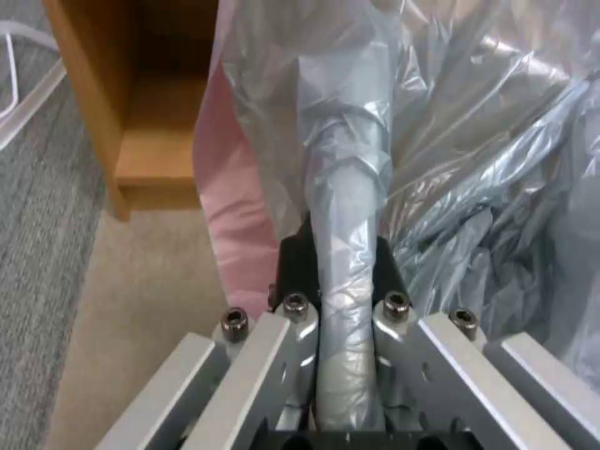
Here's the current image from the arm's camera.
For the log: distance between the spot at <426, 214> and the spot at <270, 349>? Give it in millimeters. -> roughly 111 mm
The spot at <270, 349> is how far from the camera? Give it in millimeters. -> roughly 78 mm
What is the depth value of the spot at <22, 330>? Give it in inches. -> roughly 14.5 in
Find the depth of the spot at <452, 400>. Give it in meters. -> roughly 0.073 m
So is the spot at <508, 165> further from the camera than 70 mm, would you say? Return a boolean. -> true
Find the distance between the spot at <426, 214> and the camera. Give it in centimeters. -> roughly 15.8 cm
